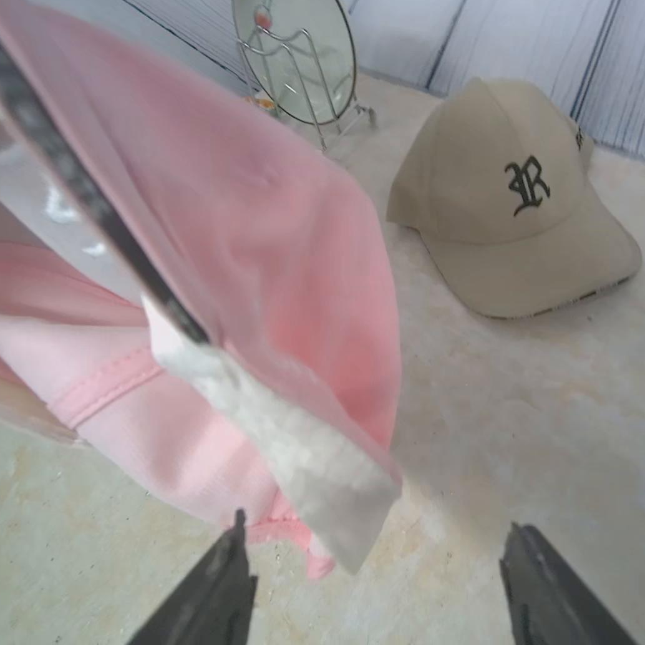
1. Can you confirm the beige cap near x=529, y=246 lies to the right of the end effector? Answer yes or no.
yes
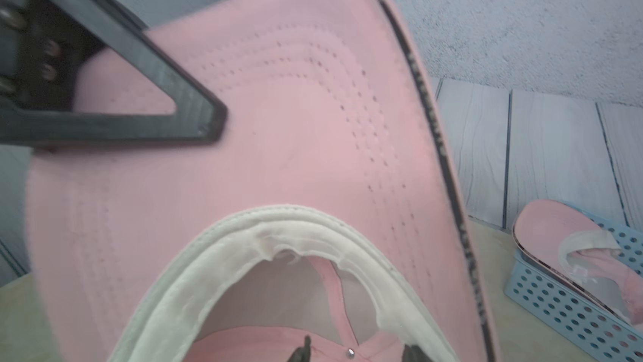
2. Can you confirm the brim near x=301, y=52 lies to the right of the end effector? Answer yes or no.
no
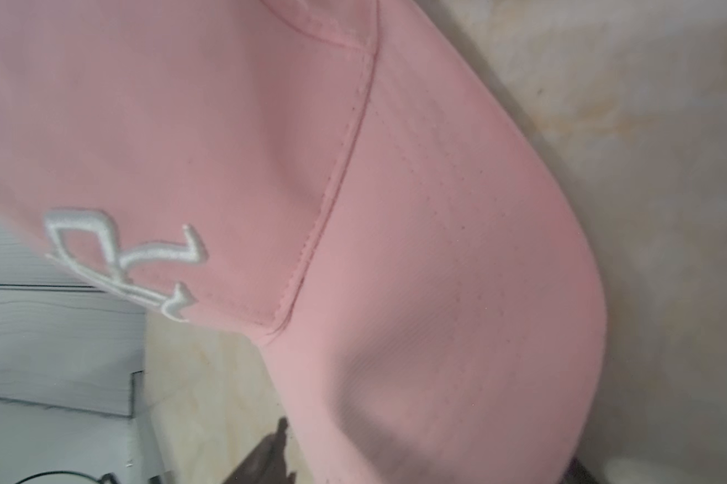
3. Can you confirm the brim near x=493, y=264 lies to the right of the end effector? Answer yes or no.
yes
